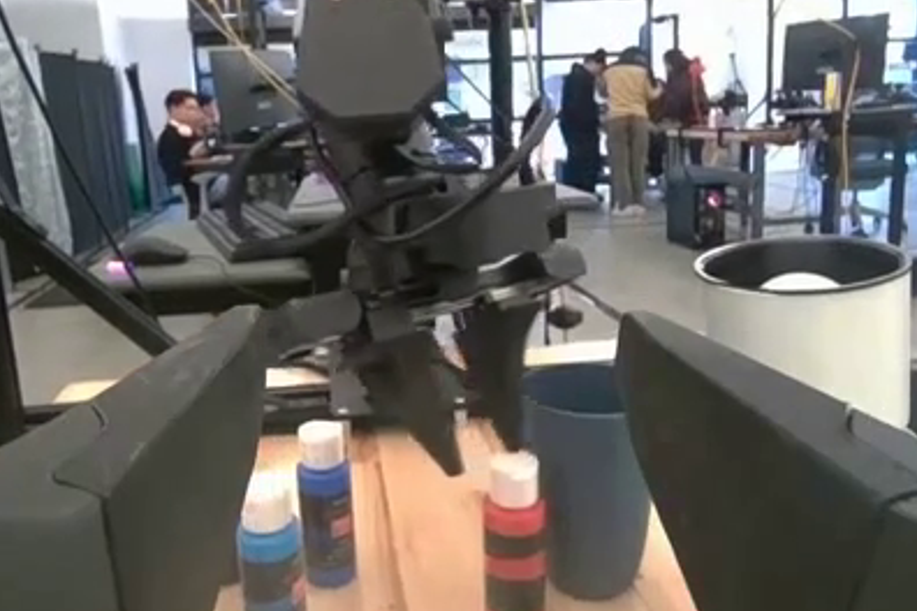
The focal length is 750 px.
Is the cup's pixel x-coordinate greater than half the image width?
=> yes
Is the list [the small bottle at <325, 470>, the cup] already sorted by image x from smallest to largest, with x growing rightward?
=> yes
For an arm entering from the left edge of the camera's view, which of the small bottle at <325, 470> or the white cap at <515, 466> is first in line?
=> the small bottle
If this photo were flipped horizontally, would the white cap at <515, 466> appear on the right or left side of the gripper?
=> left
